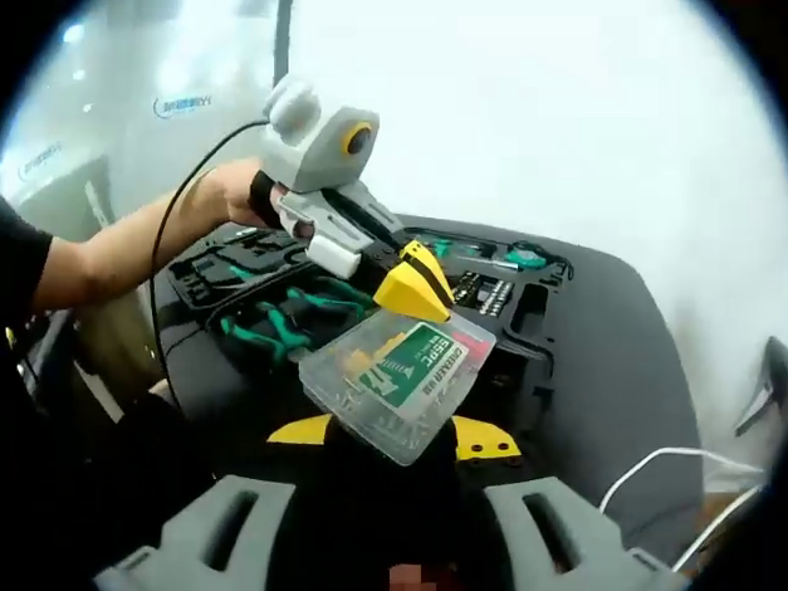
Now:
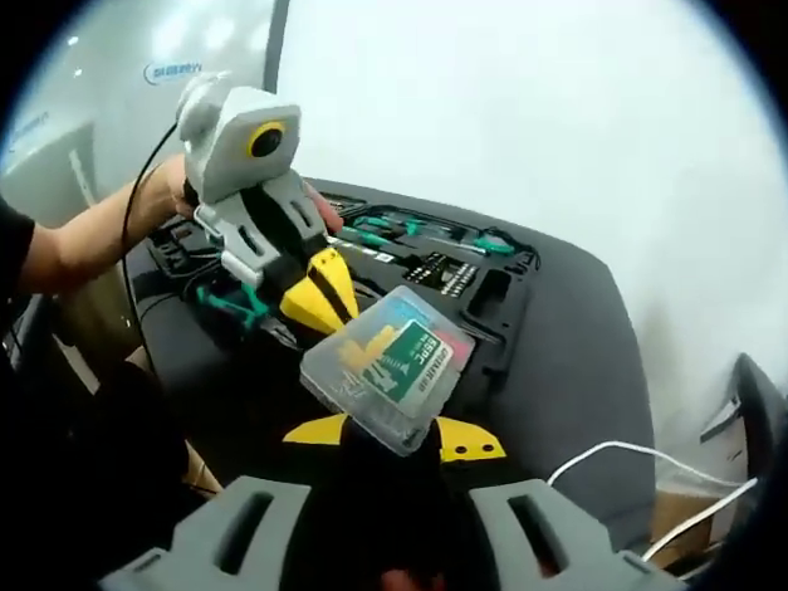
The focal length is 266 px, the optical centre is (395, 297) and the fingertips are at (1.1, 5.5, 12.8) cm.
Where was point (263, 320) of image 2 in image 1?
[293, 351]
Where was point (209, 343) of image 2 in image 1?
[234, 375]
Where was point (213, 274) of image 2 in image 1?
[237, 306]
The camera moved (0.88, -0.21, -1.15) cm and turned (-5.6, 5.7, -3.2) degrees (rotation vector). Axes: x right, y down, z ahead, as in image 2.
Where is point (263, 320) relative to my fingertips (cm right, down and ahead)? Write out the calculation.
In image 1: (293, 351)
Lens distortion: small
Without the rotation = (293, 351) rotated by (5.6, -5.7, 3.2) degrees = (261, 320)
Parallax in x = 261 - 263 = -2 px, too small to triangulate
Depth by eye ≈ 18.9 cm
Right of the camera ≈ -10.4 cm
Down from the camera ≈ 1.8 cm
Offset = (right, down, depth) - fingertips = (-10.4, 1.8, 18.9) - (1.1, 5.5, 12.8) = (-11.5, -3.7, 6.1) cm
Would closing now pinch that exact spot? no
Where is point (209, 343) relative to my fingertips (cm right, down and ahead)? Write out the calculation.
In image 1: (234, 375)
Lens distortion: too large to triangulate
Depth by eye ≈ 16.5 cm
Right of the camera ≈ -14.3 cm
Down from the camera ≈ 3.6 cm
Offset = (right, down, depth) - fingertips = (-14.3, 3.6, 16.5) - (1.1, 5.5, 12.8) = (-15.4, -1.9, 3.7) cm
Would closing now pinch that exact spot? no
